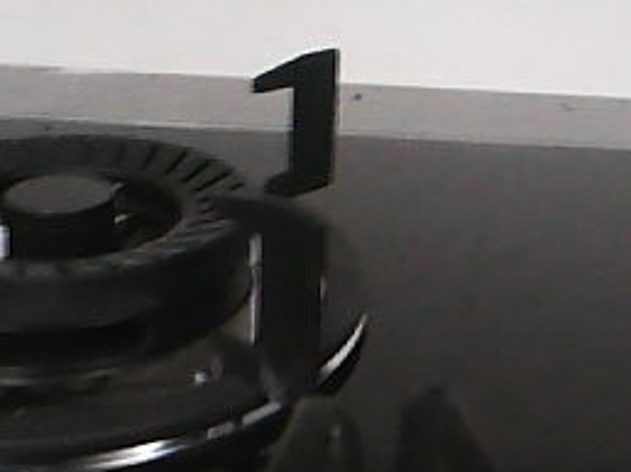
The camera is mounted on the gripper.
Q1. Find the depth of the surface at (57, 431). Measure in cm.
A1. roughly 28.6 cm

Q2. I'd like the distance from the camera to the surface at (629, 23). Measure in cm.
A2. roughly 58.9 cm

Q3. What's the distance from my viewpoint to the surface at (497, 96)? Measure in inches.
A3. roughly 23.6 in

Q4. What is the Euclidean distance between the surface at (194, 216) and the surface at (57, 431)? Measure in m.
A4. roughly 0.092 m

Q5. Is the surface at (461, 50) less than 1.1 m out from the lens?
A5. yes

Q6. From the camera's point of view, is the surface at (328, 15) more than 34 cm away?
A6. yes

